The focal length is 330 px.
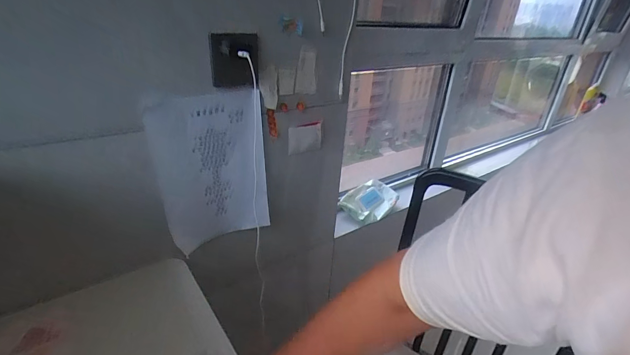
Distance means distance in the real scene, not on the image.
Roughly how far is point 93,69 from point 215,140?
0.218 meters

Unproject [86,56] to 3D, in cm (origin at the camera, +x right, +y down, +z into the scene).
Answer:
(-35.6, -18.8, 51.4)

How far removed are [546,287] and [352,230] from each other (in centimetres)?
82.1

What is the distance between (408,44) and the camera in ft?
3.416

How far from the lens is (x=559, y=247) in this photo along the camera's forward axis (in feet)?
0.564

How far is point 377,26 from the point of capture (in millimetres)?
880

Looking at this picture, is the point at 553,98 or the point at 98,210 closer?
the point at 98,210

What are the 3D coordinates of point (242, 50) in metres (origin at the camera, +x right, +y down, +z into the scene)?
(-0.115, -0.202, 0.526)

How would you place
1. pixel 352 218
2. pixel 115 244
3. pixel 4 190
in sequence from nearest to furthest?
pixel 4 190
pixel 115 244
pixel 352 218

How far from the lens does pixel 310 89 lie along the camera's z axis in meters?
0.695

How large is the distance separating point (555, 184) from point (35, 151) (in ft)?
2.037

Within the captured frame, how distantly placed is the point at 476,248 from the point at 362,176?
1010mm

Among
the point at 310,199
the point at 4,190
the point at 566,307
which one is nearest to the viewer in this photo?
the point at 566,307

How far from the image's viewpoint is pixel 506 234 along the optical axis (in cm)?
19.8

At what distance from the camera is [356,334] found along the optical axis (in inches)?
13.62

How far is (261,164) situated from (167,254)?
255mm

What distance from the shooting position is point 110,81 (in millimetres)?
531

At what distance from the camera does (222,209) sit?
27.10 inches

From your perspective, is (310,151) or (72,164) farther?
(310,151)

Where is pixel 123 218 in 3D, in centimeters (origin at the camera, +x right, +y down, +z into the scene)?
(-33.8, 7.3, 58.4)

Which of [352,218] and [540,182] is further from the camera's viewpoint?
[352,218]

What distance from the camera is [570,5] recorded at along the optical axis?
1.607 meters
